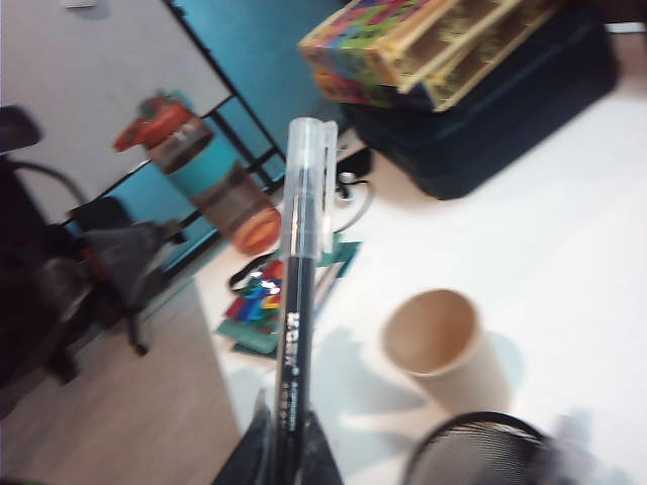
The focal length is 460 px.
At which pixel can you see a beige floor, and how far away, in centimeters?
(130, 424), 197.7 centimeters

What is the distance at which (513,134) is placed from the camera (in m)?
0.53

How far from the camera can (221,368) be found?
0.59 meters

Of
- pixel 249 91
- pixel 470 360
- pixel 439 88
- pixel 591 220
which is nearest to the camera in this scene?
pixel 470 360

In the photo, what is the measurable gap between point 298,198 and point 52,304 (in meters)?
0.13

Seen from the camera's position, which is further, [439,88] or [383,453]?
[439,88]

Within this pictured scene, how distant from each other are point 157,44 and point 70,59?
0.38 meters

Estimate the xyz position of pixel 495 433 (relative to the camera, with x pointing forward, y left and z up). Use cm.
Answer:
(25.1, -9.0, -10.5)

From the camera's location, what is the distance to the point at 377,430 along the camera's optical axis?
1.310ft

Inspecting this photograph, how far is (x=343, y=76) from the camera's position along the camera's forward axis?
2.245ft

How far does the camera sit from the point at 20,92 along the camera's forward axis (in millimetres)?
2014

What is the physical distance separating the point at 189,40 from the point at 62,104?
653 mm

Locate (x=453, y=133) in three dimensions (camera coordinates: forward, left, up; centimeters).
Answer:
(51.8, -13.9, 12.1)

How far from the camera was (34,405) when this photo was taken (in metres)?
2.67

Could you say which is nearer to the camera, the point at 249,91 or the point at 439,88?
the point at 439,88

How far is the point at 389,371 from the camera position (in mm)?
437

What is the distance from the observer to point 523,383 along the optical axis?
357mm

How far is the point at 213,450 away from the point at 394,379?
137.9 cm
